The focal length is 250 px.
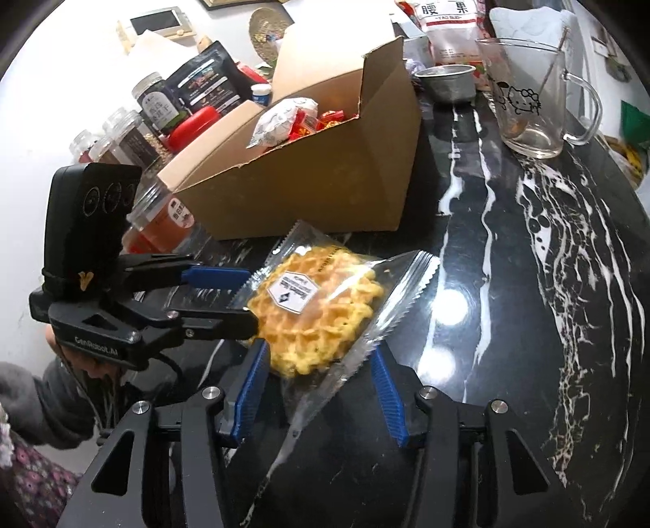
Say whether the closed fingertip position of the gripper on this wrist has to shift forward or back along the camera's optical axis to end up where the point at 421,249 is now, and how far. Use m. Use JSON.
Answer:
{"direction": "forward", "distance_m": 0.025}

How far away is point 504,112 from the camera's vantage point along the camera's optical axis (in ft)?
0.449

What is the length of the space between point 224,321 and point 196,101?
460 millimetres

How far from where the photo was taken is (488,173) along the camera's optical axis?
0.536 ft

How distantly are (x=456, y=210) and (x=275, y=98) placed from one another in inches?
13.68

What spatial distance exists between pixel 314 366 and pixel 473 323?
8.6 centimetres

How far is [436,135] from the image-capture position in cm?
23.0

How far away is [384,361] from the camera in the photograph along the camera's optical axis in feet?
0.316

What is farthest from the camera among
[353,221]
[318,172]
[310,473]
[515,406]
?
[353,221]

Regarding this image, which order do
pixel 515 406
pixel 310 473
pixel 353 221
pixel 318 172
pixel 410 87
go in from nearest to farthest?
1. pixel 515 406
2. pixel 310 473
3. pixel 318 172
4. pixel 353 221
5. pixel 410 87

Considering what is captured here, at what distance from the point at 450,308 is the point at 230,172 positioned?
0.571 ft

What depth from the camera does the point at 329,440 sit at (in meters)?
0.109

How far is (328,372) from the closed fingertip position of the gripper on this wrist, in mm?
16

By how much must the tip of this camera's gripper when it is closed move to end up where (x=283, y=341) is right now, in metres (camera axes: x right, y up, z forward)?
(-0.021, 0.002, 0.002)

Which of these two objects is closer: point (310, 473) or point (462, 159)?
point (310, 473)

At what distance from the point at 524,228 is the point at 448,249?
0.194 feet

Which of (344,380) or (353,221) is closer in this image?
(344,380)

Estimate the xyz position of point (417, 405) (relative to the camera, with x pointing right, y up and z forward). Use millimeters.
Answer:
(32, -43, 71)

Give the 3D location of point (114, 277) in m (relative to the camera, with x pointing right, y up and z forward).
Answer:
(-0.148, 0.000, 0.135)

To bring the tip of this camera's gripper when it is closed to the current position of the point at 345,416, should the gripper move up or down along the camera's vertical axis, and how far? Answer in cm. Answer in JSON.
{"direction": "down", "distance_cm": 3.5}

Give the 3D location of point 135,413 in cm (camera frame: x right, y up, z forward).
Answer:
(-6.1, -4.5, 5.6)

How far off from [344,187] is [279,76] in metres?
0.349

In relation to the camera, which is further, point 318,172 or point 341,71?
point 341,71

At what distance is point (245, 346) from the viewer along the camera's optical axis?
0.171 metres

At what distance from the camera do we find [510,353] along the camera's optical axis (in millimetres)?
92

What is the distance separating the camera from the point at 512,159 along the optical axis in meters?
0.159

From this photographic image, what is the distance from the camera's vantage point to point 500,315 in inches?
4.15
